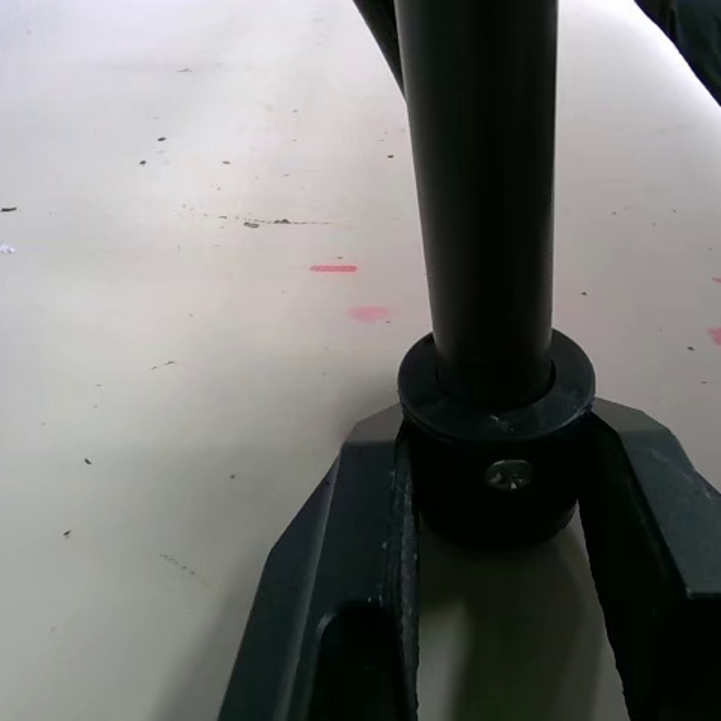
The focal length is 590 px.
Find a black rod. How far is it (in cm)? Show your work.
Pixel: (500, 262)
Edges: (419, 204), (552, 204)
Span in pixels = 552 − 419 = 133 px
Physical span ≈ 1.5 cm
Distance from the camera = focal length × physical span ÷ span in pixels = 590 × 1.5 ÷ 133 = 6.7 cm
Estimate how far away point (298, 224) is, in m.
0.154
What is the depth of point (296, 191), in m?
0.165
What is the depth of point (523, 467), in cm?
7.6
